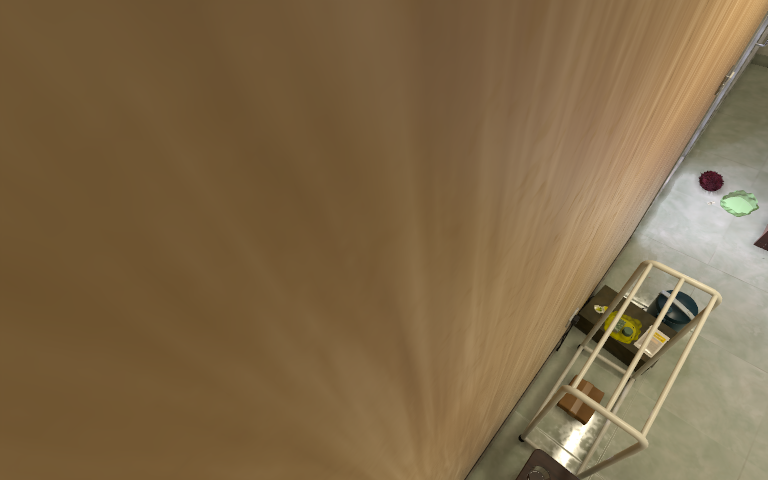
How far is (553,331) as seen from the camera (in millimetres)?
1428

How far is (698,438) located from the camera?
2007 mm

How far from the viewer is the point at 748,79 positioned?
3.467 meters

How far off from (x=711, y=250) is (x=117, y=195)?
3294 mm

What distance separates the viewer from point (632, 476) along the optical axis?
195.1 centimetres

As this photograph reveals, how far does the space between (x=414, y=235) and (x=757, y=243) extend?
3314 mm

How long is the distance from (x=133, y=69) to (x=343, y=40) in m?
0.048

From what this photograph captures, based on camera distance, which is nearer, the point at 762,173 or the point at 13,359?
the point at 13,359

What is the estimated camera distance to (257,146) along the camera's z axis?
95mm

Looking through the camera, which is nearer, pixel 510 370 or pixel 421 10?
pixel 421 10

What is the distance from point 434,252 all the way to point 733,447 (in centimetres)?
261.6

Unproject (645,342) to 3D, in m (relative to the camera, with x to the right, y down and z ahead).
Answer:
(0.886, 0.347, 1.378)

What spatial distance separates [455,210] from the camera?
8.09 inches

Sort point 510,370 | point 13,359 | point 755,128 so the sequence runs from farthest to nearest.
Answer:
point 755,128 → point 510,370 → point 13,359

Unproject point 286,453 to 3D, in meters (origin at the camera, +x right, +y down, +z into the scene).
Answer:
(-0.047, 0.104, 0.198)

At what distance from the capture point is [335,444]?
247 millimetres

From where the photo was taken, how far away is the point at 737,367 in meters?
2.171

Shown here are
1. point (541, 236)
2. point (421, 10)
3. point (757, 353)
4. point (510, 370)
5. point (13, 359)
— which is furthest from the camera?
point (757, 353)

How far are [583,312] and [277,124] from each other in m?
2.514

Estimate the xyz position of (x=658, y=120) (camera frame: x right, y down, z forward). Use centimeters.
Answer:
(44.7, -19.5, 66.2)

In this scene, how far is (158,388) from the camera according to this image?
110mm

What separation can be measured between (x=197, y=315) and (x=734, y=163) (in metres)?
3.909

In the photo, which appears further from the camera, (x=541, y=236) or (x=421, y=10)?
(x=541, y=236)
